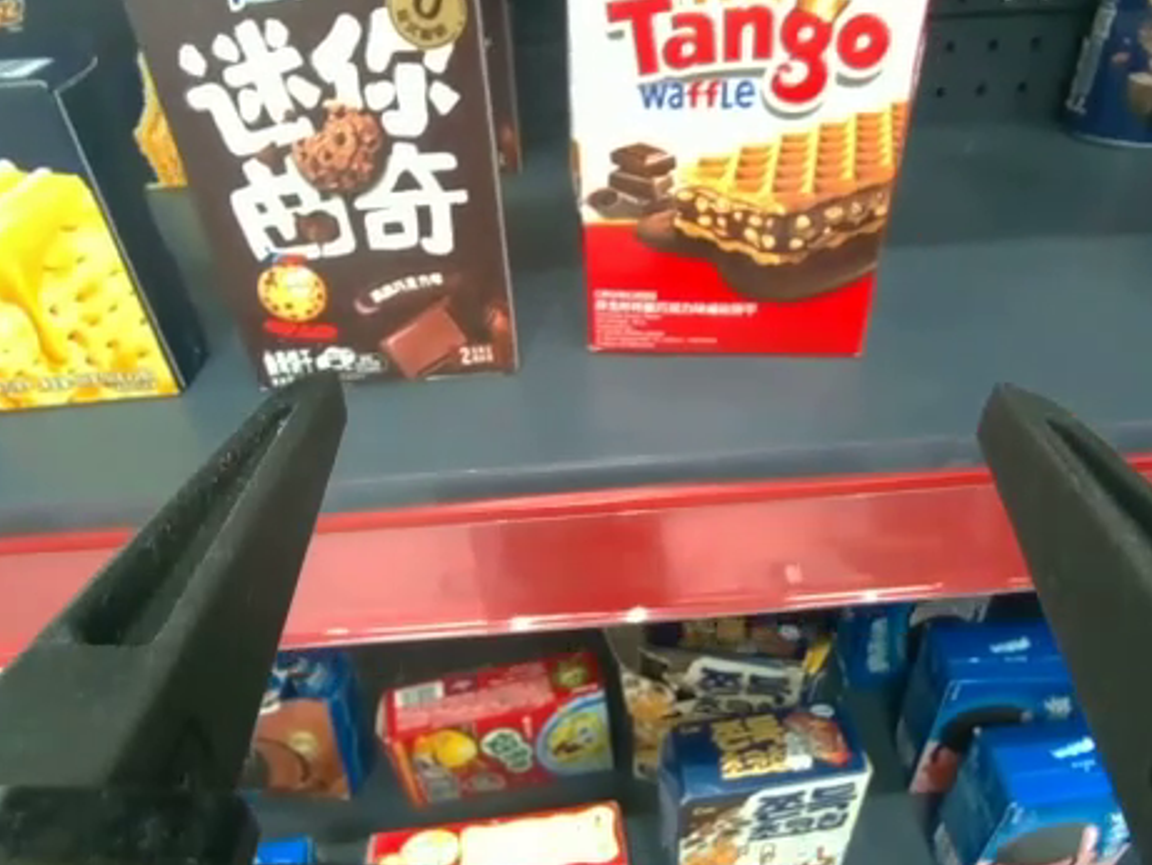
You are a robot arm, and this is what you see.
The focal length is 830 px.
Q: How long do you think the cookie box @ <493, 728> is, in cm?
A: Approx. 15.8 cm.
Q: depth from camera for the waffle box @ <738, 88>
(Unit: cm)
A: Approx. 23.6 cm.
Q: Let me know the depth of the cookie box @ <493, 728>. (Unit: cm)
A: Approx. 58.1 cm.
